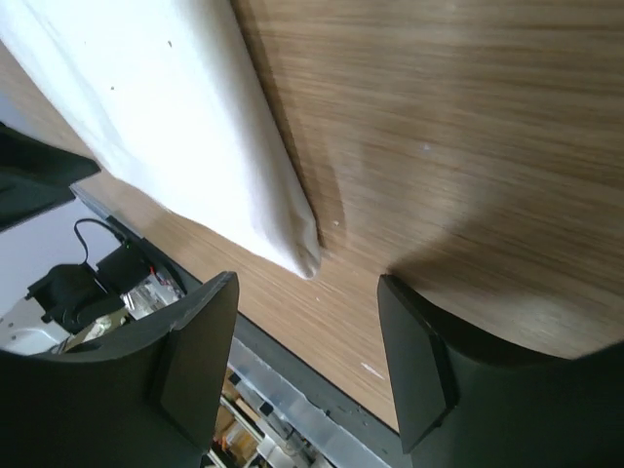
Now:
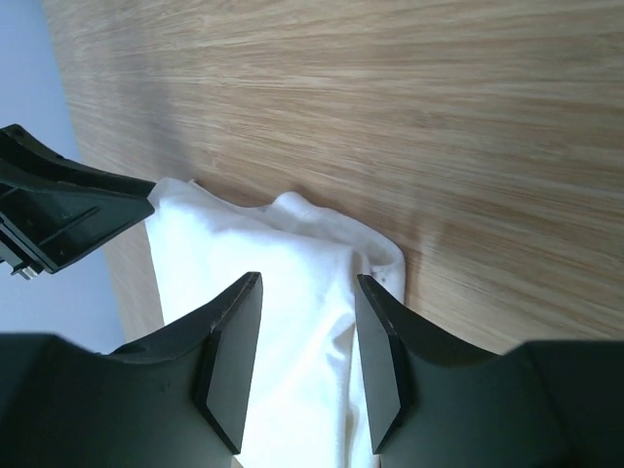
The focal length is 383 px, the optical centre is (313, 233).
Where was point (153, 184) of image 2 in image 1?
out of view
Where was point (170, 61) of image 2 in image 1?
out of view
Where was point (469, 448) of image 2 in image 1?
on the gripper
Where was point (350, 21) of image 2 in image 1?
out of view
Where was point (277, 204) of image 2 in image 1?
out of view
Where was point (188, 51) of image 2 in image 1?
out of view
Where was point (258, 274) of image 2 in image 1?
moved
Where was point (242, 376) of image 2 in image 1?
on the gripper
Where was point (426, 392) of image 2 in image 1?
on the gripper
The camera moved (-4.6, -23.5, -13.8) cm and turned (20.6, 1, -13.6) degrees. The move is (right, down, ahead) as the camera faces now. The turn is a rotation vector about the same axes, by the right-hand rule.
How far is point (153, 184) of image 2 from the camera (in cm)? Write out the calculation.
Same point in image 1: out of view, so can't triangulate
Estimated depth ≈ 30.5 cm
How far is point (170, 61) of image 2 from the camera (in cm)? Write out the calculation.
Same point in image 1: out of view, so can't triangulate
Estimated depth ≈ 28.6 cm
